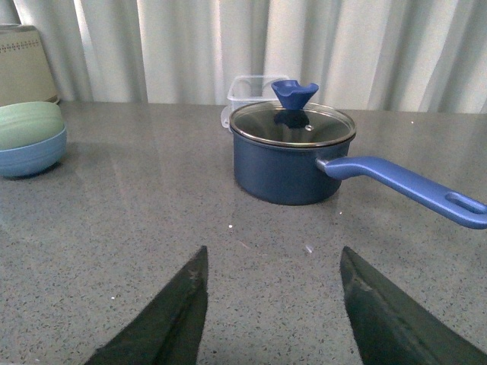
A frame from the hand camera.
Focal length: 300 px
- How far forward until the jaws are level with the blue bowl at x=27, y=160? Round it.
- 12 inches
- Operator check: the green bowl at x=27, y=123 left or right of TCP?
- left
- gripper to the blue bowl at x=27, y=160: go left or go right?
- left
- What is the forward (approach-axis) distance from the jaw tips to the green bowl at x=27, y=123? Round it.
- 13 inches
